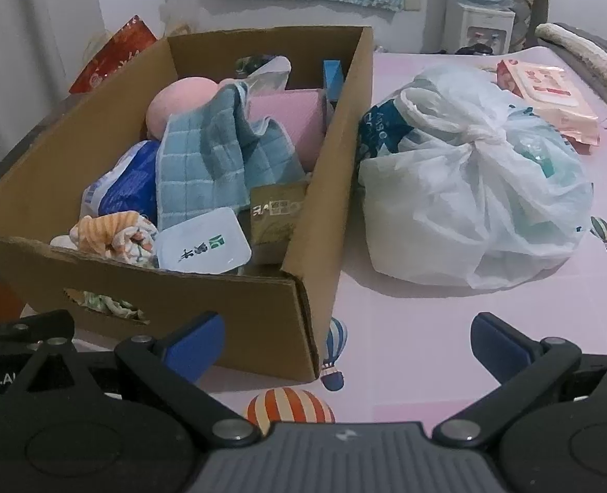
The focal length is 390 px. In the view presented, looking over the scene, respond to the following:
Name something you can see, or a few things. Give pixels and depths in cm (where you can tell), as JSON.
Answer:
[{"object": "tied white plastic bag", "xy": [476, 189], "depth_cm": 29.1}, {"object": "pink wipes pack", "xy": [548, 96]}]

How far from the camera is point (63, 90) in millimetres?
1330

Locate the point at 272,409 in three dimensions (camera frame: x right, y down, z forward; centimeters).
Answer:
(-2.6, 12.4, 27.8)

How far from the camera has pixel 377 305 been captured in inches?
13.12

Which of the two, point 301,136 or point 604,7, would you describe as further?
point 604,7

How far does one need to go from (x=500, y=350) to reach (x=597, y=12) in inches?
86.52

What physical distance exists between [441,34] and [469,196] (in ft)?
5.750

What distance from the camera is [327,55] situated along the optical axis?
464 mm

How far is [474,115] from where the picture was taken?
0.943 ft

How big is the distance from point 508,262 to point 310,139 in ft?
0.795

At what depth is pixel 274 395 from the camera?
0.286 meters

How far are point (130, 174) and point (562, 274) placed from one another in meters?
0.440

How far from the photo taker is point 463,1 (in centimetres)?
135.7

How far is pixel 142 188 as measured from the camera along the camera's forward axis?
353 millimetres

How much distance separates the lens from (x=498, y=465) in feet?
0.155

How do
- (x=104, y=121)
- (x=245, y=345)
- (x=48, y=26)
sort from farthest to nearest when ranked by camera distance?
(x=48, y=26), (x=104, y=121), (x=245, y=345)

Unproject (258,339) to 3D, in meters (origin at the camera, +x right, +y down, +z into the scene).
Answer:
(-0.029, 0.059, 0.243)

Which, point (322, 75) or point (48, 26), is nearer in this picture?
point (322, 75)
